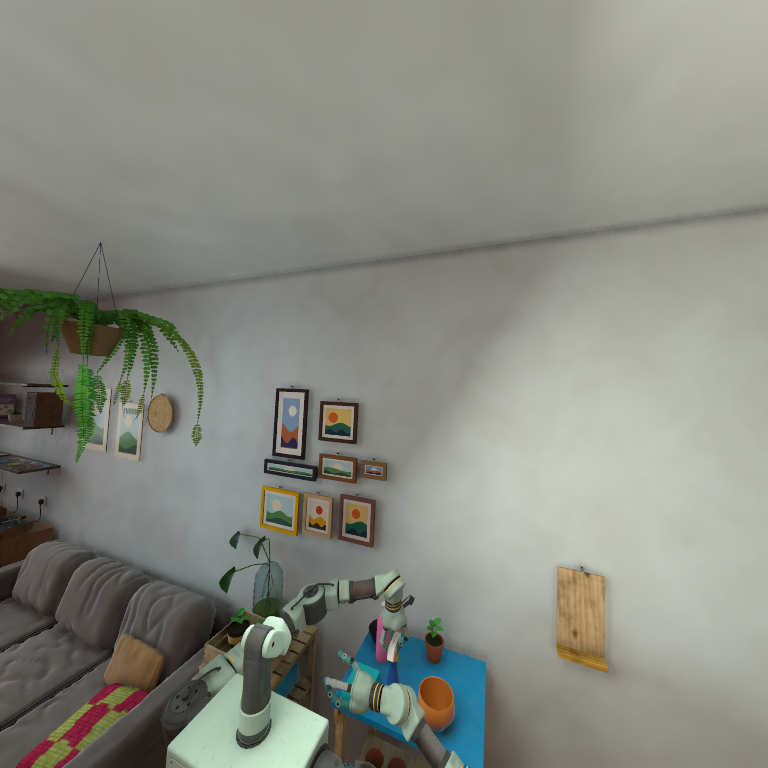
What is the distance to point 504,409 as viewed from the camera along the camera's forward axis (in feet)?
4.188

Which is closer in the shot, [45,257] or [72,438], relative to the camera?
[45,257]

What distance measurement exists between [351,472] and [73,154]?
156.5 centimetres

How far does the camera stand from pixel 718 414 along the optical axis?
1028 millimetres

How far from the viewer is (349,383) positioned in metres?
1.556

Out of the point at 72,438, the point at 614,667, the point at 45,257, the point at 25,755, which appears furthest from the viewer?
the point at 72,438

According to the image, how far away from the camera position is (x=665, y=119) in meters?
0.720

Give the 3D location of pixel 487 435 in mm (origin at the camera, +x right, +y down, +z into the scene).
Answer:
(466, 232, 1295)

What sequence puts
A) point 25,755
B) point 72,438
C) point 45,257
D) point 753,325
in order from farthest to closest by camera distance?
point 72,438, point 45,257, point 25,755, point 753,325

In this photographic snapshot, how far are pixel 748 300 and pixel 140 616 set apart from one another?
3119 mm

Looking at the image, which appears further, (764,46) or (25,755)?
(25,755)

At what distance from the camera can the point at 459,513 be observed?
1.319 metres

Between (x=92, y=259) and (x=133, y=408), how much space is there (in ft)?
3.470

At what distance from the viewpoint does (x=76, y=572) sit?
185.3cm

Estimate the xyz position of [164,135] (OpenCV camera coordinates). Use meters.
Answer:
(-0.634, -0.718, 0.831)

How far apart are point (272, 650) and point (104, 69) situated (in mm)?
1355

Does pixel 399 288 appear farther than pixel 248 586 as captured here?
No

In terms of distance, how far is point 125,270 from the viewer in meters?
1.827

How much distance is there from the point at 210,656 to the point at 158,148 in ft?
6.402

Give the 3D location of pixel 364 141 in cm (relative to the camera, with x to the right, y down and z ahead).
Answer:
(-5.6, -69.2, 82.1)

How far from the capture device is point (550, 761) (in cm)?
114.4

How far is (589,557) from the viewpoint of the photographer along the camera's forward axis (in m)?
1.137

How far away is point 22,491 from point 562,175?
4.638m
